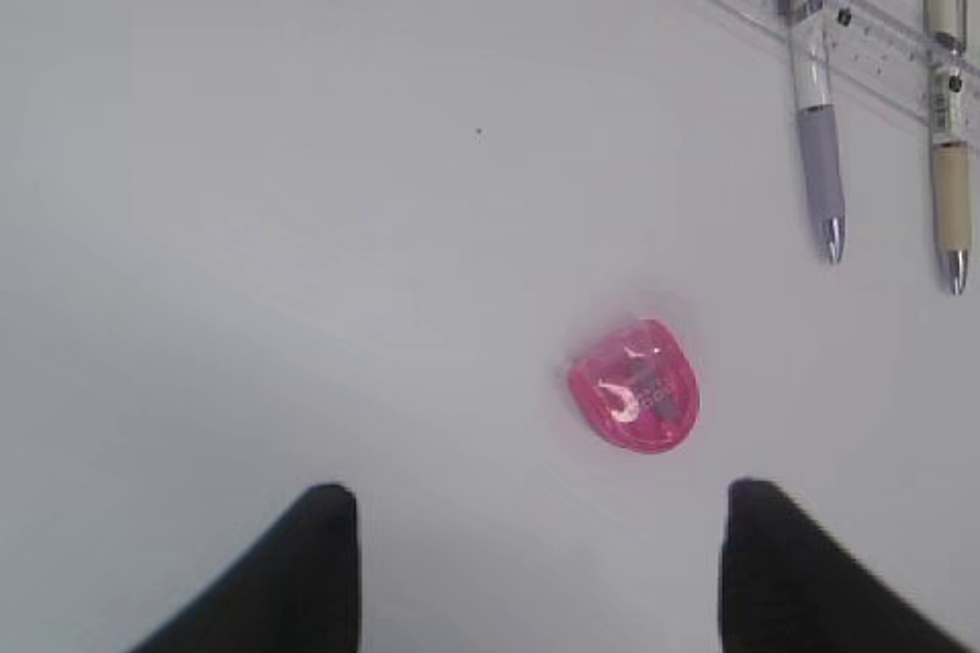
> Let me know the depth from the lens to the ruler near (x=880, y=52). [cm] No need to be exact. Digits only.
37
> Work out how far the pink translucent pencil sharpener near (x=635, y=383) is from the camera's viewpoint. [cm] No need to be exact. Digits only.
33
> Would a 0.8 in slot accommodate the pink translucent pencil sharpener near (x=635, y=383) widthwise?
no
